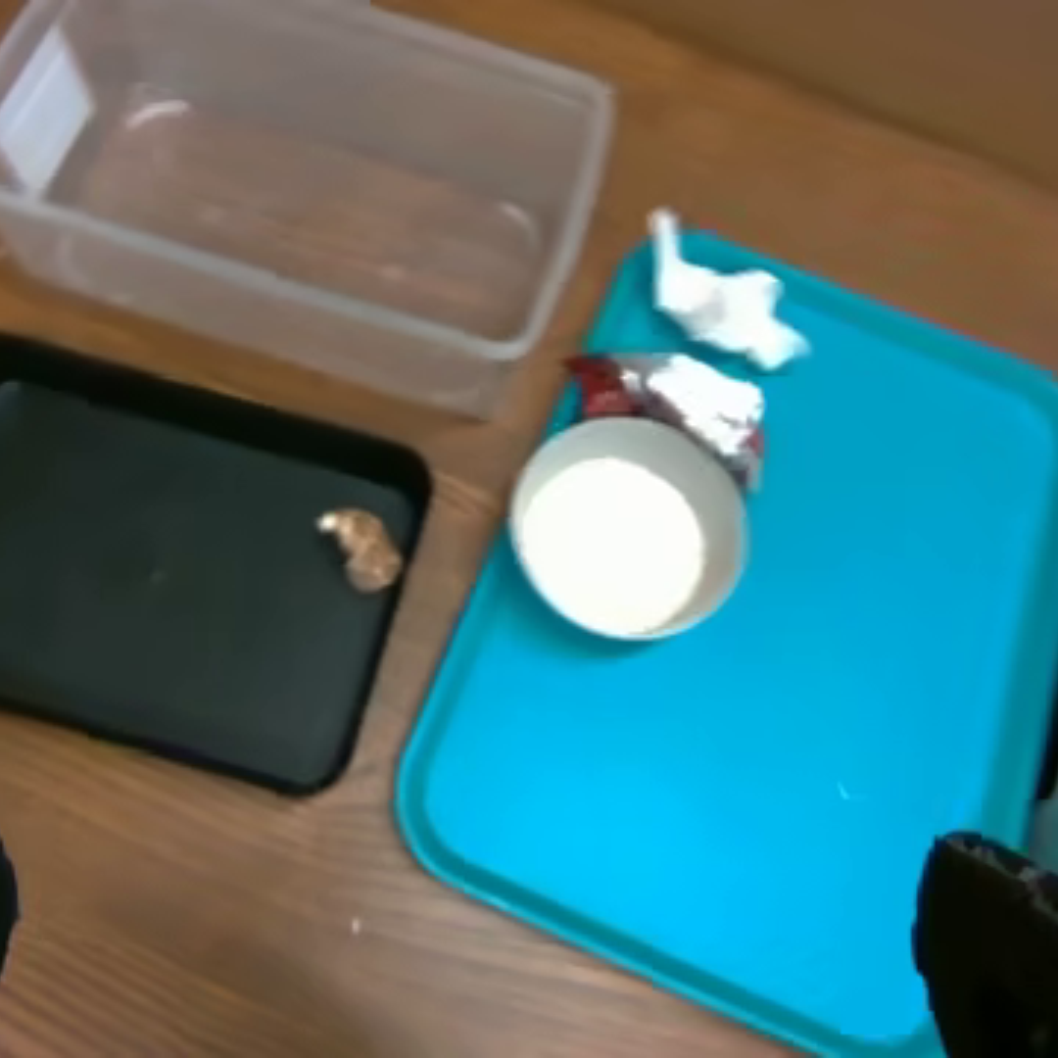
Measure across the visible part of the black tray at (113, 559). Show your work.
True span ≈ 18.8 cm
Edges: (68, 727), (171, 383)
Span in the image = sqrt((171 - 68)^2 + (727 - 383)^2) = 359 px
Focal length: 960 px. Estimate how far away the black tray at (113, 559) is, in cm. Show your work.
Depth = focal length * true span / span in the image = 960 * 18.8 / 359 = 50.3 cm
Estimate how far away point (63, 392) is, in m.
0.533
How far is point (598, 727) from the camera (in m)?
0.494
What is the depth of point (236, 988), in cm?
44.2
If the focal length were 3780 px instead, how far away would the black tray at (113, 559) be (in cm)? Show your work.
Depth = focal length * true span / span in the image = 3780 * 18.8 / 359 = 197.9 cm
